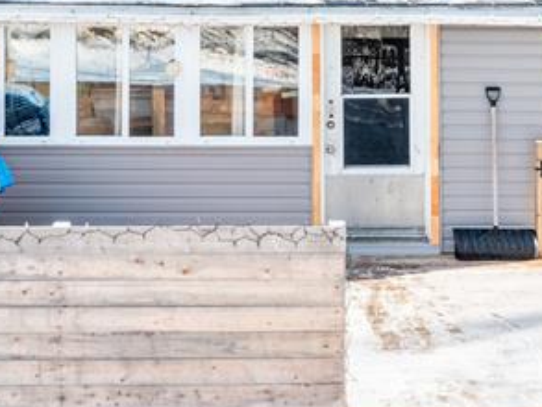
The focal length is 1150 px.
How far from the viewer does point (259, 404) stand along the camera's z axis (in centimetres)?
591

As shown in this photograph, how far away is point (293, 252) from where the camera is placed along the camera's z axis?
18.7 ft

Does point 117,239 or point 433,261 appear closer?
point 117,239

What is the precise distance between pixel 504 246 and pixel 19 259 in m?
4.78

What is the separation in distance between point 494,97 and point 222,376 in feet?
14.3

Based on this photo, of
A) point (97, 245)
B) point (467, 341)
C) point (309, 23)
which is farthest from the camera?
point (309, 23)

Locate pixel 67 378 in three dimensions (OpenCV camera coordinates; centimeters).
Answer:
(-102, 87, 583)

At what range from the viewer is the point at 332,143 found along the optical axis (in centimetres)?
957

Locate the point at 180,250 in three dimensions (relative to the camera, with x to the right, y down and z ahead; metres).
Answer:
(-0.45, 0.23, 5.70)

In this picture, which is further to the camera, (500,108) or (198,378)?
(500,108)

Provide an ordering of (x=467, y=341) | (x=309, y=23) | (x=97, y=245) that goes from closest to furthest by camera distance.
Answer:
(x=97, y=245), (x=467, y=341), (x=309, y=23)

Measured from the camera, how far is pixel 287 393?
590cm

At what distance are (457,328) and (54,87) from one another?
4.01 metres

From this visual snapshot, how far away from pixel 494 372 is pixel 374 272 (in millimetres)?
2449

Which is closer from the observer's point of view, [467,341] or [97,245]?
[97,245]

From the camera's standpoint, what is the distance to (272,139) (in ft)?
31.1

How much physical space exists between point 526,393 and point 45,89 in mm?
4993

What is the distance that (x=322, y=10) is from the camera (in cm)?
874

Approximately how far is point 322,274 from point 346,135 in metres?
4.01

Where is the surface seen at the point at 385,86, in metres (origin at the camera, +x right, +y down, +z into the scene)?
(0.95, -0.97, 9.52)

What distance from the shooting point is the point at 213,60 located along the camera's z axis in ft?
31.1

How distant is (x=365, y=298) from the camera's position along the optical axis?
8135 mm

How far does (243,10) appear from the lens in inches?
346
